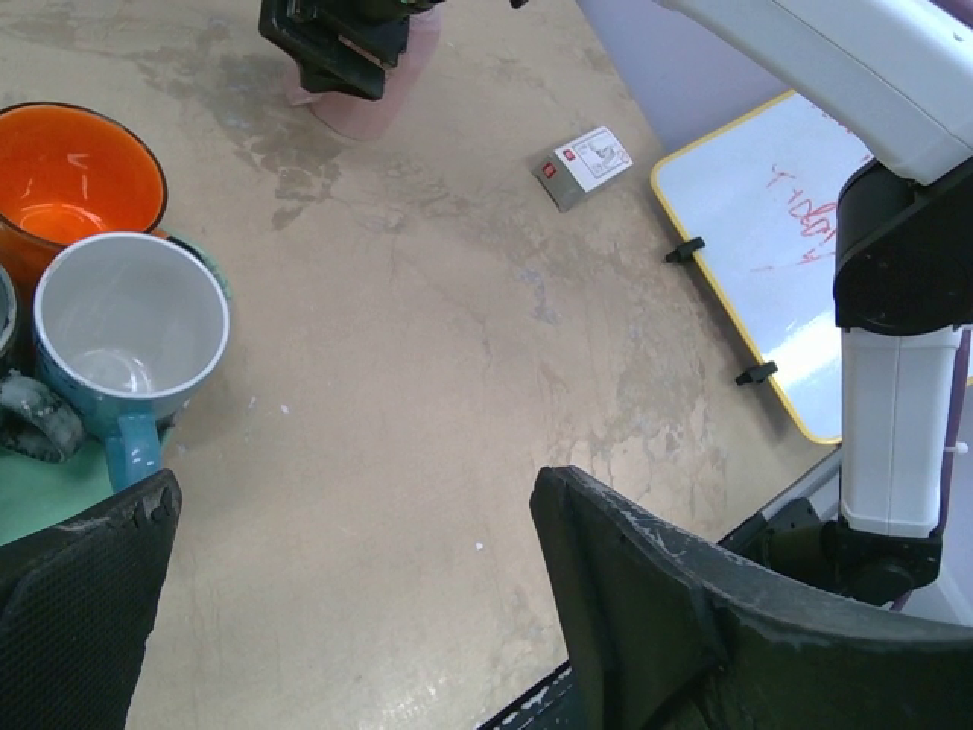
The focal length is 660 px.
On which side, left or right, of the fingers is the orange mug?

Going by the photo, left.

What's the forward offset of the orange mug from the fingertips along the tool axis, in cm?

The orange mug: 23.5 cm.

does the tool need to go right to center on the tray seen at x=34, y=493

No.

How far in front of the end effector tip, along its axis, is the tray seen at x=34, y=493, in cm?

9.5 cm from the fingertips.

